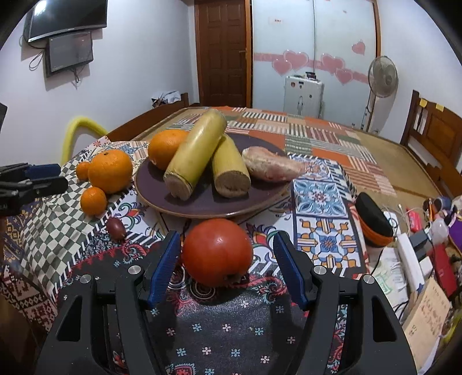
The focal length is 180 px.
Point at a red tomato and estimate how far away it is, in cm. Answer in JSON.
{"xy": [218, 251], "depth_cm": 10.2}
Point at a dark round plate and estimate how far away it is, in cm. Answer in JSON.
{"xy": [207, 206], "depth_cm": 17.2}
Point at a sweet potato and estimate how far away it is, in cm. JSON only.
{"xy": [272, 169], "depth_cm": 17.3}
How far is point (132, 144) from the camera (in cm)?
35.5
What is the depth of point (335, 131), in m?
0.914
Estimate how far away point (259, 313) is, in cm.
10.4
